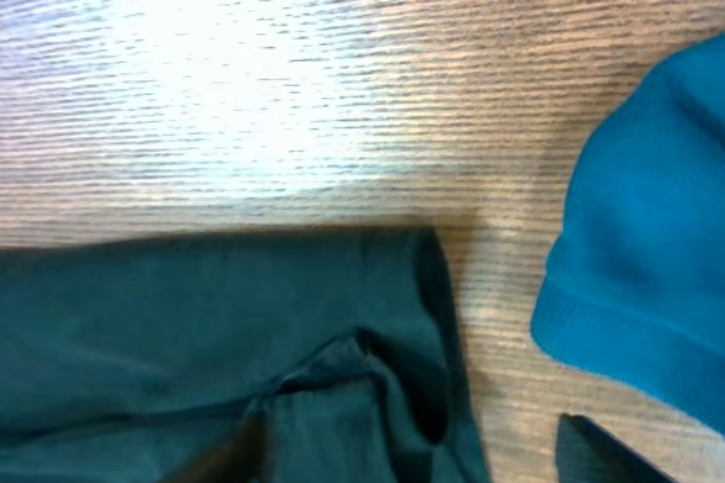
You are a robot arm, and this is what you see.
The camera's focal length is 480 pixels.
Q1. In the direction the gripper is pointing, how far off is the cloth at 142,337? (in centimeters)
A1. Still 7.7 cm.

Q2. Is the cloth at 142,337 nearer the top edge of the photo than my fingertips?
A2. Yes.

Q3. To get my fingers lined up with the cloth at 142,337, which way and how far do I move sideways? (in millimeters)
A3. 107 mm to the left.

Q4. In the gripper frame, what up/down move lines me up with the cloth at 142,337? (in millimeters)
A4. You'd move 29 mm down.

